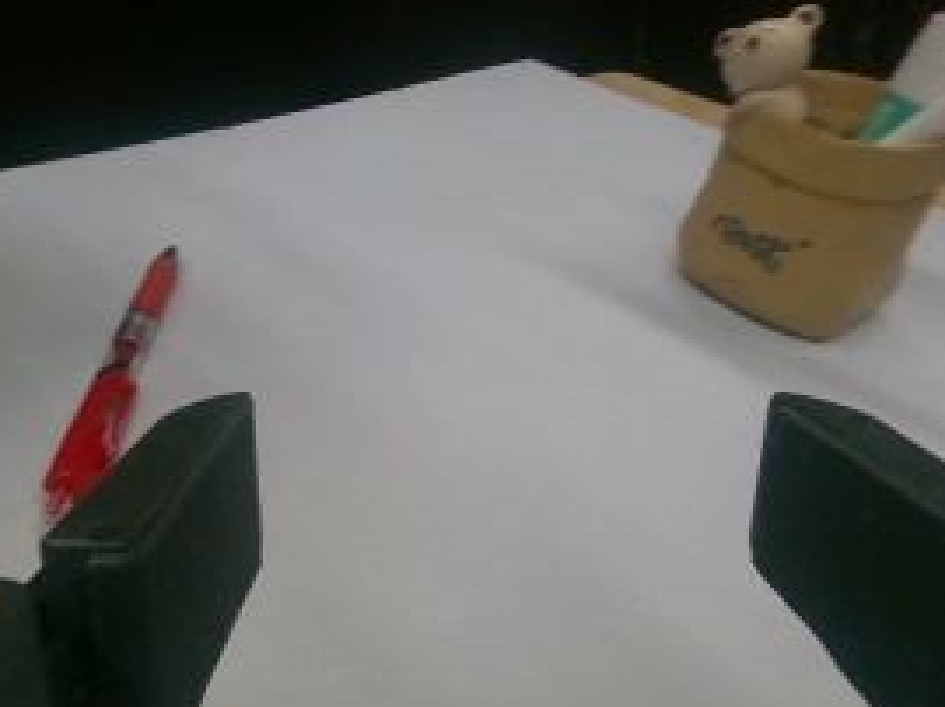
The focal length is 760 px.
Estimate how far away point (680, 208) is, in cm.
38.3
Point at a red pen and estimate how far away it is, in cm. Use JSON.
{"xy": [96, 432], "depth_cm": 22.7}
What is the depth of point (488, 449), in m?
0.237
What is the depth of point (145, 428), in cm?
24.0
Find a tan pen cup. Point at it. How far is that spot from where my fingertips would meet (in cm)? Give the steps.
Where the fingertips would meet: at (485, 436), depth ~ 11.2 cm
Tan pen cup: at (813, 204), depth ~ 26.2 cm
Forward = object depth - fingertip depth = 26.2 - 11.2 = 15.0 cm
Right of the fingertips ~ 12.5 cm
Down from the fingertips ~ -7.1 cm
Straight-line distance = sqrt(forward**2 + right**2 + down**2) = sqrt(15.0**2 + 12.5**2 + (-7.1)**2) = 20.8 cm
